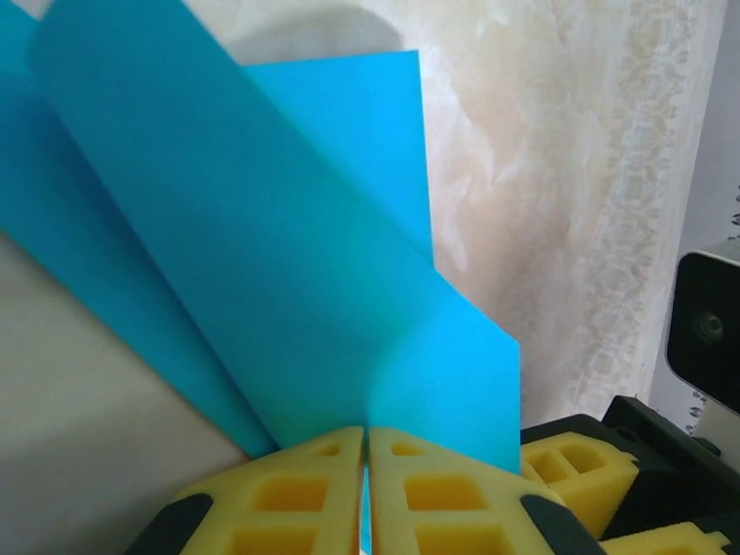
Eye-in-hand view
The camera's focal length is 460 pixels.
Q1. distance from camera to the paper plane at column 288, row 256? Roughly is fine. Reply in plain English.
A1. The paper plane at column 288, row 256 sits about 7cm away.

Q2. distance from camera to the spot at pixel column 674, row 198? Roughly is fine. Reply in plain English.
A2. The spot at pixel column 674, row 198 sits about 39cm away.

Q3. distance from camera to the spot at pixel column 90, row 524? Roughly is fine. Reply in plain English.
A3. The spot at pixel column 90, row 524 sits about 6cm away.

Q4. distance from camera to the spot at pixel column 286, row 286? Roughly is fine. Reply in plain English.
A4. The spot at pixel column 286, row 286 sits about 7cm away.

Q5. distance from camera to the spot at pixel column 380, row 471? Roughly is fine. Reply in plain English.
A5. The spot at pixel column 380, row 471 sits about 7cm away.

Q6. distance from camera to the spot at pixel column 279, row 167? Roughly is fine. Reply in plain English.
A6. The spot at pixel column 279, row 167 sits about 6cm away.

Q7. Guess how far the spot at pixel column 423, row 200 is from the lens. Roughly is fine. Reply in plain English.
A7. Looks like 9cm.

Q8. Say the depth of the spot at pixel column 348, row 158. Roughly is fine. Reply in plain English.
A8. Its depth is about 8cm.

